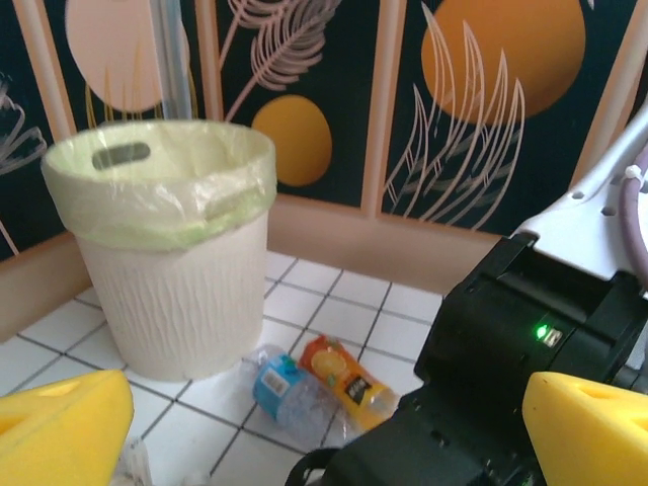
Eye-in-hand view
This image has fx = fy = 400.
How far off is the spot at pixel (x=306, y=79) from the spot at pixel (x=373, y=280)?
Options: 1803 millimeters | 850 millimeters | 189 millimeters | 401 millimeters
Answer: 401 millimeters
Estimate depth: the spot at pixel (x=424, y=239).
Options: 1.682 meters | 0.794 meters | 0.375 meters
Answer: 0.794 meters
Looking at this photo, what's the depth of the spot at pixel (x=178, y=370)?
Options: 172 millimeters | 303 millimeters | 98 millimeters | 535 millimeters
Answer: 535 millimeters
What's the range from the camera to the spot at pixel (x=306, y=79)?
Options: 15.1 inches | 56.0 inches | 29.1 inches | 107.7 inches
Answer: 29.1 inches
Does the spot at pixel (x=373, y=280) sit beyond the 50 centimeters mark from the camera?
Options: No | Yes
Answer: Yes
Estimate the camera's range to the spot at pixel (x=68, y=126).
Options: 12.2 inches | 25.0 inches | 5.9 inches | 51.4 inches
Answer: 25.0 inches
